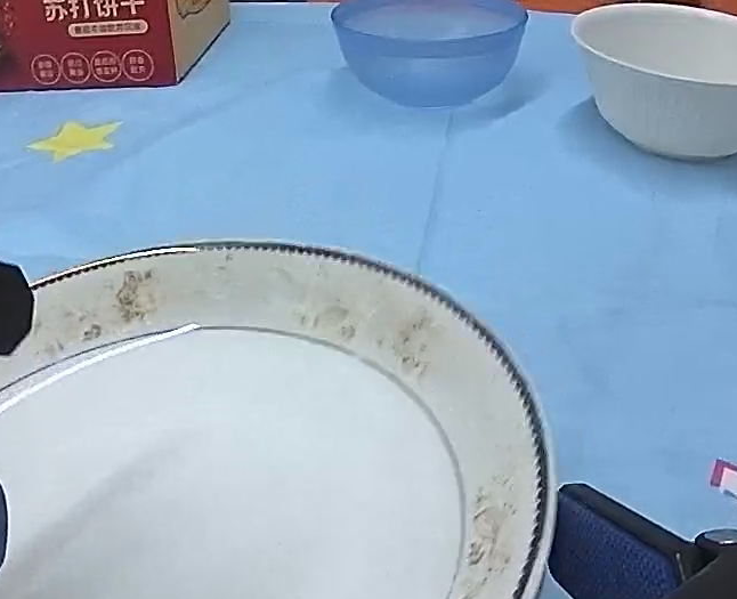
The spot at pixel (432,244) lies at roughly 31.6 cm from the camera.
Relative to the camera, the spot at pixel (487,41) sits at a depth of 38.6 cm.
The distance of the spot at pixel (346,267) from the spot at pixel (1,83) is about 36.9 cm.
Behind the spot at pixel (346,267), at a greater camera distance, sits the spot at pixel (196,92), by 25.5 cm.
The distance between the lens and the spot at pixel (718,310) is 27.8 cm.
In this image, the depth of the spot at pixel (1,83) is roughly 47.0 cm.
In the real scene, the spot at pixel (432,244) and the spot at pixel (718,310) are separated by 10.7 cm, point to point.
